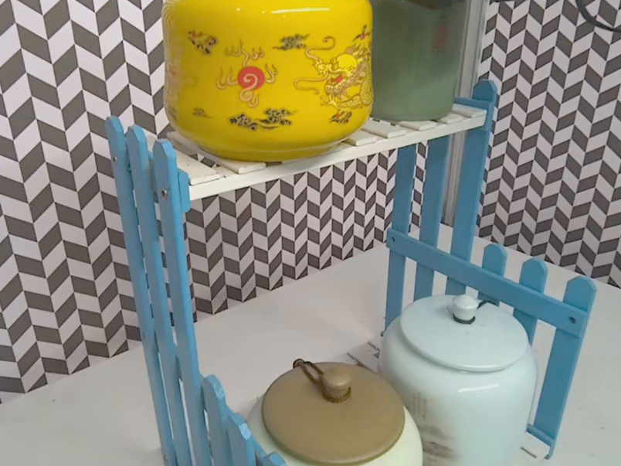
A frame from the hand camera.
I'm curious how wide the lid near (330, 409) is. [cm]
6.6 centimeters.
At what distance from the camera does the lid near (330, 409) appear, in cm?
35.8 centimeters.
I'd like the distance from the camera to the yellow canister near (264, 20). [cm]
26.3 centimeters.
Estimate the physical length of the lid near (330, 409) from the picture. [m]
0.096 meters.
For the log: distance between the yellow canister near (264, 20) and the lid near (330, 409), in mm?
237 millimeters.
